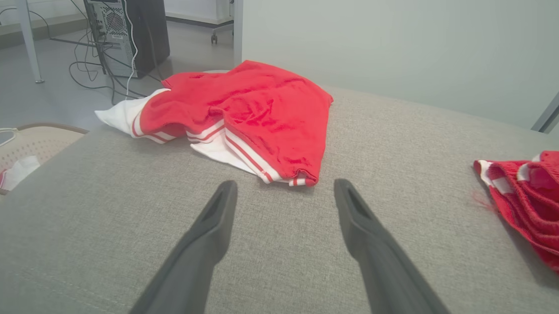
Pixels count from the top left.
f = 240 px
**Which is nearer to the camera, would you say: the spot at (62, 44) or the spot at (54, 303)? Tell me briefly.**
Should be the spot at (54, 303).

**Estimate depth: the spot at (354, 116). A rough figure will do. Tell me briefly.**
The camera is 37 cm from the spot at (354, 116).

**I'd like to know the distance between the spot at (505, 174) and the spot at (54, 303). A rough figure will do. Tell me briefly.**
42 cm

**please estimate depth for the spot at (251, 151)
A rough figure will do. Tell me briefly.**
It's roughly 26 cm from the lens.

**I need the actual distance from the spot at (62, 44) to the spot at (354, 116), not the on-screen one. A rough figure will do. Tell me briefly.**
Somewhere around 236 cm.

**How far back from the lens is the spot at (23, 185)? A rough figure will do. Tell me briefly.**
Roughly 24 cm from the viewpoint.

